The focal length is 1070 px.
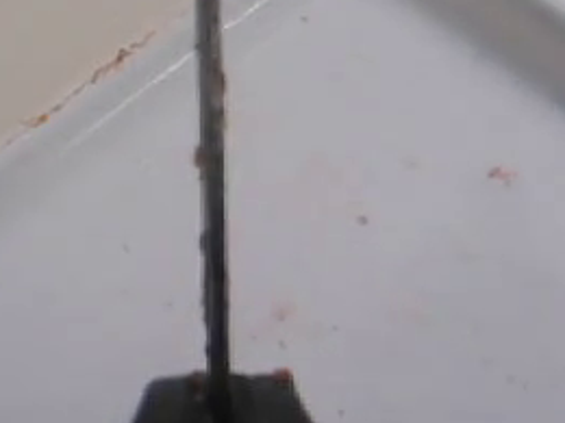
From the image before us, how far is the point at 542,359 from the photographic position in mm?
223

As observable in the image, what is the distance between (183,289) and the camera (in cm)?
23.8

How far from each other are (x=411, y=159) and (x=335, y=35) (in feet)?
0.14

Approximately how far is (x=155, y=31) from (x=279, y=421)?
0.19 m

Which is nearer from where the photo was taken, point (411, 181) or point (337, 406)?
point (337, 406)

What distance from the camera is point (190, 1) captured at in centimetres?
28.0

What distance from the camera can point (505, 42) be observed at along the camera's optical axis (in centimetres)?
26.2

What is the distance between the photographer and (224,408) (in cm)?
10.7

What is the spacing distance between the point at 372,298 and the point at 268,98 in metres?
0.06

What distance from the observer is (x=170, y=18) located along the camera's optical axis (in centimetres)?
27.8

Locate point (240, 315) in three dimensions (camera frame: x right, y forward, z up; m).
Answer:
(-0.009, 0.234, -0.023)

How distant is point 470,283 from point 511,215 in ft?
0.06

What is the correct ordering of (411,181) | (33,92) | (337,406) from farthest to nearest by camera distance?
(33,92), (411,181), (337,406)

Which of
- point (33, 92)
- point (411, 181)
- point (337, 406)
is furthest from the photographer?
point (33, 92)

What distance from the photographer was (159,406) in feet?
0.35

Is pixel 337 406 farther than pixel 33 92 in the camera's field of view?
No

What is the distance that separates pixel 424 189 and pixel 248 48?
0.195 feet

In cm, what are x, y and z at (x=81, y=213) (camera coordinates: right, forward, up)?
(-4.8, 25.0, -0.1)

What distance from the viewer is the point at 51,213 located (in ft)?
0.82

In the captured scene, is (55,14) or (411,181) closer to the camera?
(411,181)

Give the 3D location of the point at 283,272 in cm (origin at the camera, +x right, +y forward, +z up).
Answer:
(0.0, 23.8, -1.3)

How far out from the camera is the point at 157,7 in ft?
0.92

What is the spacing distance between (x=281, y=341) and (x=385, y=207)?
39 mm
